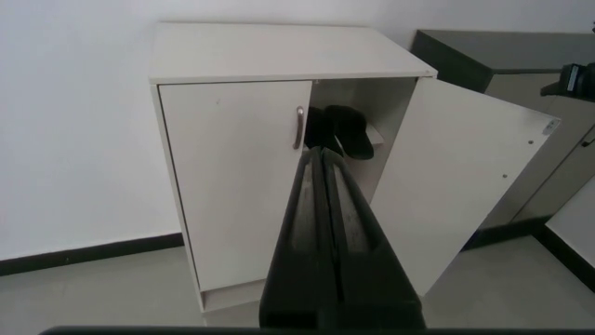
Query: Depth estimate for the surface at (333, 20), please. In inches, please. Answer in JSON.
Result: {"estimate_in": 26.0}
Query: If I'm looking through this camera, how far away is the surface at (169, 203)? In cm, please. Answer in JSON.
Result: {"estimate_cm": 85.2}
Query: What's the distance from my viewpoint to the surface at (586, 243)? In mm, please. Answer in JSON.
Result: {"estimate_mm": 1076}
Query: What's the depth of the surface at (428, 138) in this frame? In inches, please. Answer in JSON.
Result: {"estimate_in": 22.7}
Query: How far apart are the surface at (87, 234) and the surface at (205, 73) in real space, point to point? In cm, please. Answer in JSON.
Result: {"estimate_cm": 71.3}
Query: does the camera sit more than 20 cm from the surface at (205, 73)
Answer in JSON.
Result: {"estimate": true}
